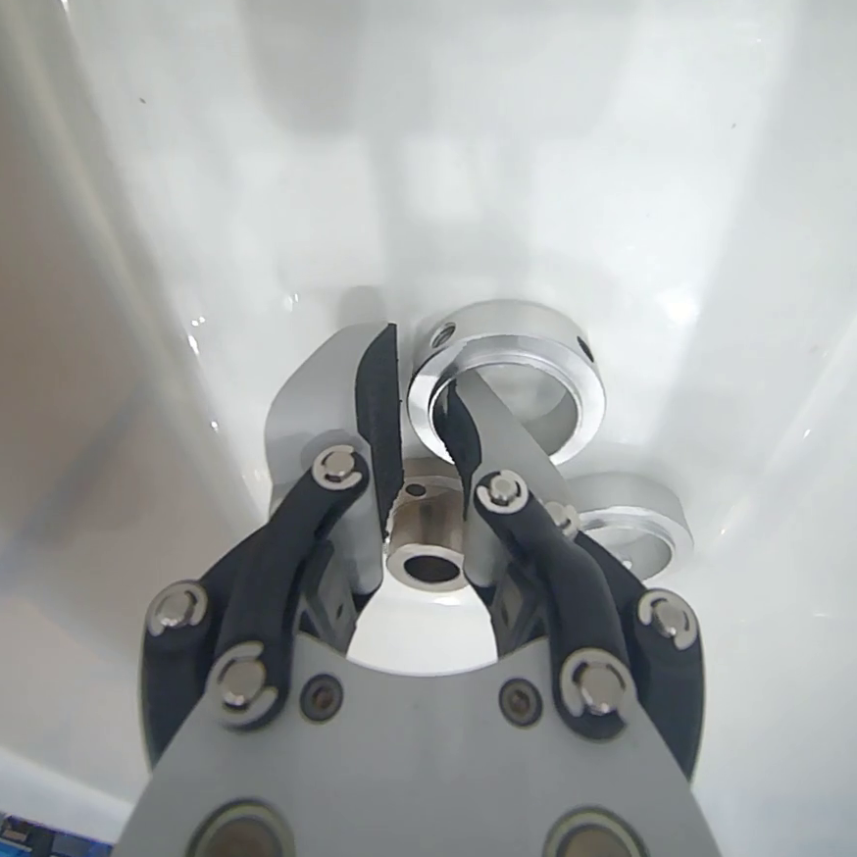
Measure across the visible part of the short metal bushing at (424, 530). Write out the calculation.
Real size ≈ 4.6 cm
Edge pixels: (420, 458), (428, 593)
Size in the image = √((428 − 420)² + (593 − 458)²) = 135 px
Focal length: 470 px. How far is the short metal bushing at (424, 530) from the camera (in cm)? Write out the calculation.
Depth = focal length × real size ÷ size in the image = 470 × 4.6 ÷ 135 = 16.0 cm
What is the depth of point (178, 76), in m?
0.090
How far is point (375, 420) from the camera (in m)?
0.100
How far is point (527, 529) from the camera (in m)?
0.082
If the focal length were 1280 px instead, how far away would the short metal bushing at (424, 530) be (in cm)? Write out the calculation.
Depth = focal length × real size ÷ size in the image = 1280 × 4.6 ÷ 135 = 43.6 cm
